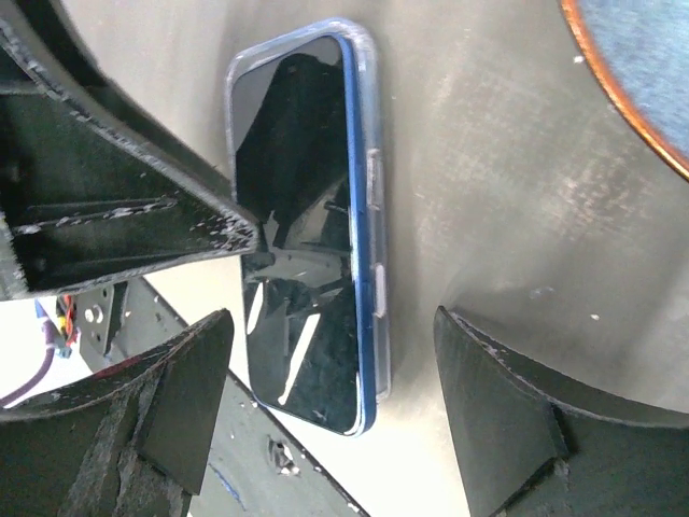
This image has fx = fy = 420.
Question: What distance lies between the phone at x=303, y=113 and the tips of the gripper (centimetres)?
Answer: 7.5 cm

